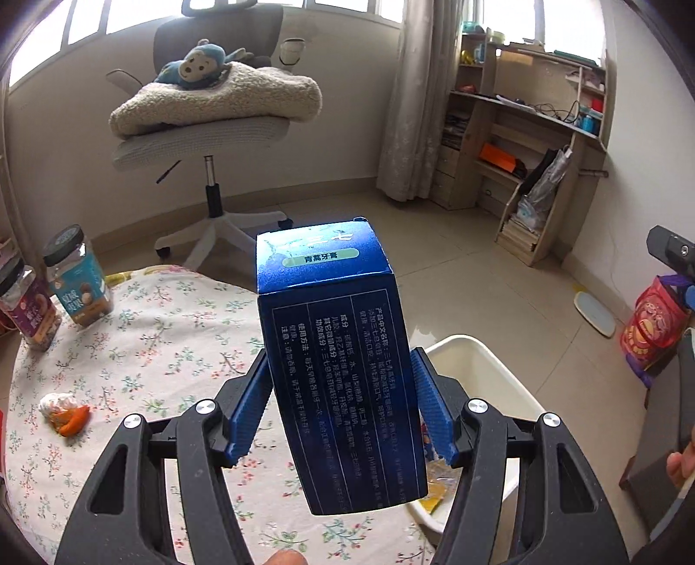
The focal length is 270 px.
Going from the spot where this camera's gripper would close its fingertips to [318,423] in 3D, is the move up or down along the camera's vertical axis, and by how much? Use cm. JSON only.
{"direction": "down", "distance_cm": 1.8}

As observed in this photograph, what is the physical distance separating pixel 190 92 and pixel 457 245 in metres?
1.168

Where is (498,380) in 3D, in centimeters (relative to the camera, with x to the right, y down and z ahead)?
(22.9, 13.7, 32.8)

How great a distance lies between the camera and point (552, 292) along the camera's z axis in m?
0.922

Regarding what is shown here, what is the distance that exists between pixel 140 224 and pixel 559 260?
7.266 feet

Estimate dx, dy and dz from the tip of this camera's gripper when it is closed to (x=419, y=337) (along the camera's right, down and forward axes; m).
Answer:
(0.216, 0.103, 0.591)

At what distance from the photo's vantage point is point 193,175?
1.029 m

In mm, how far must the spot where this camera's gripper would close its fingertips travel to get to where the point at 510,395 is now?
326

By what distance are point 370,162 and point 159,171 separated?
1143 millimetres

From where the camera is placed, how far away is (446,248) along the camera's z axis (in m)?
1.107

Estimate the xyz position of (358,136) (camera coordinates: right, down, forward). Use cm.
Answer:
(8.7, -83.6, 131.1)

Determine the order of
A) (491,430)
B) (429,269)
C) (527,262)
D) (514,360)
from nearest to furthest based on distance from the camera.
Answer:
(491,430) → (514,360) → (429,269) → (527,262)

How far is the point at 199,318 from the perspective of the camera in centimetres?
35.8

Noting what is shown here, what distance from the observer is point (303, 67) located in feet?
3.088

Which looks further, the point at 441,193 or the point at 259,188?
the point at 441,193

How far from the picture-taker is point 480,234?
1254 millimetres

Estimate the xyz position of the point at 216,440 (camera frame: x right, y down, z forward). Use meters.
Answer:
(-0.037, 0.045, 0.063)

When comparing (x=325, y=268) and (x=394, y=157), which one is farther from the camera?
(x=394, y=157)

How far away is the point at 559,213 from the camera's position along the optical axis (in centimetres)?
92.9

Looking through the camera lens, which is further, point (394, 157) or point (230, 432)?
point (394, 157)

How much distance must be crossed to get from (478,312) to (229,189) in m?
1.209

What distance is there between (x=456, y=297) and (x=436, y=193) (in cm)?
86.3

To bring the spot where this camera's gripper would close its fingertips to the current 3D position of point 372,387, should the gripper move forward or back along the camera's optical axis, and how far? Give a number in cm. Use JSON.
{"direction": "back", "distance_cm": 3.2}

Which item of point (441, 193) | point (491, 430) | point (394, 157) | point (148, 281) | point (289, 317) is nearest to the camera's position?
point (491, 430)

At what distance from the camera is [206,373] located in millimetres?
295

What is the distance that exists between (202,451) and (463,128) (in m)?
1.600

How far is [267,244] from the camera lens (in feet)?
0.394
